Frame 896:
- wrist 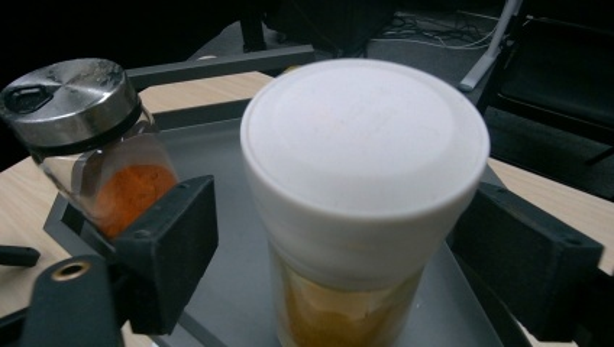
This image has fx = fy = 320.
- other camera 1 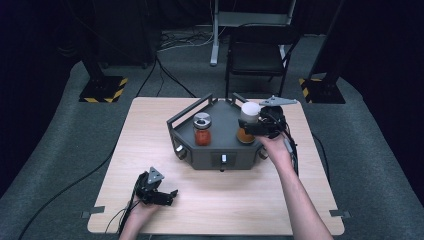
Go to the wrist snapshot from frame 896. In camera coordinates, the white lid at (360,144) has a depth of 0.073 meters.
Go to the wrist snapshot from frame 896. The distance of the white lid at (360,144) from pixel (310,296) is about 0.050 meters.
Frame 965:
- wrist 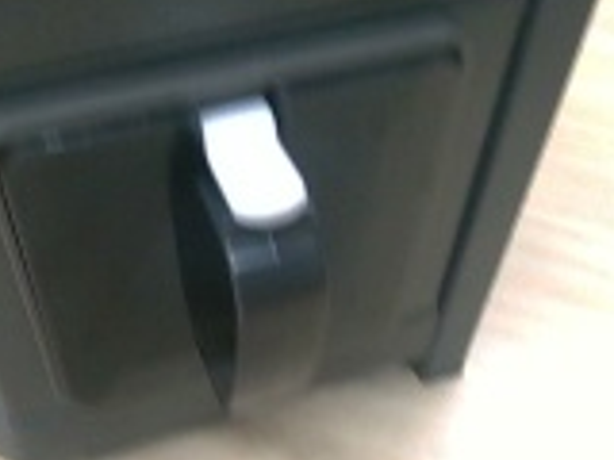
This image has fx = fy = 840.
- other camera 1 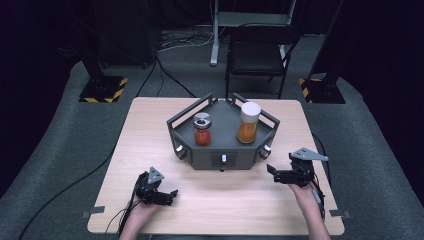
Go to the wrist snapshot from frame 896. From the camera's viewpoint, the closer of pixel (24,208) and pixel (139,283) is pixel (139,283).
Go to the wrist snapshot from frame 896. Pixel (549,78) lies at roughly 0.907 meters from the camera.
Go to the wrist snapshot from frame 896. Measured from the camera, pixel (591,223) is 0.340 meters away.
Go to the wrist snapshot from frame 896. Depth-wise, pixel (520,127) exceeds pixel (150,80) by 1.158 meters.
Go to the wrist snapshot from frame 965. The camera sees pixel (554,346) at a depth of 0.201 meters.
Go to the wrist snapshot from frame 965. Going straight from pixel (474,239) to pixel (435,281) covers 0.012 meters.
